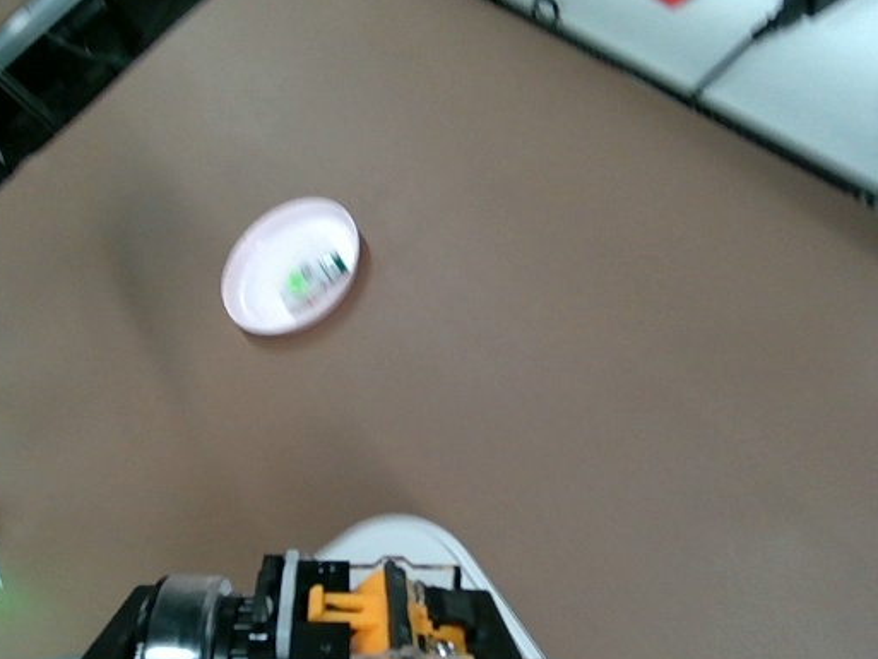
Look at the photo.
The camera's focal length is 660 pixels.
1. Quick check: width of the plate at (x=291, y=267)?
Around 0.18 m
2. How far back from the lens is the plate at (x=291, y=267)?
Around 0.79 m
